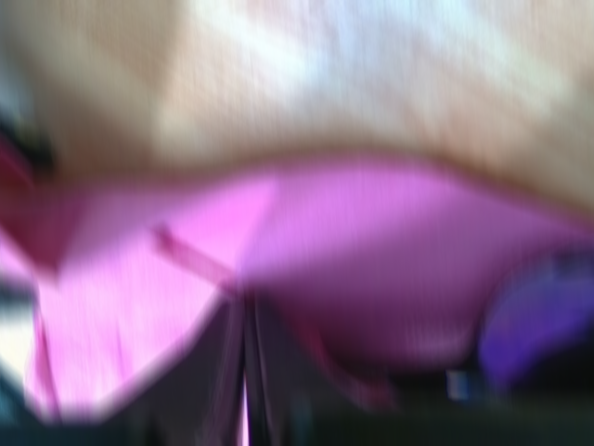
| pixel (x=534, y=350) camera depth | 99 millimetres |
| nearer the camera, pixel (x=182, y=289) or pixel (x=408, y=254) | pixel (x=408, y=254) |
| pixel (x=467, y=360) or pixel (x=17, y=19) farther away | pixel (x=17, y=19) |
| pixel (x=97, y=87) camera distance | 140 millimetres |
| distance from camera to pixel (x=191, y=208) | 136 millimetres |
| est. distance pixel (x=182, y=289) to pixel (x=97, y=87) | 55 millimetres |
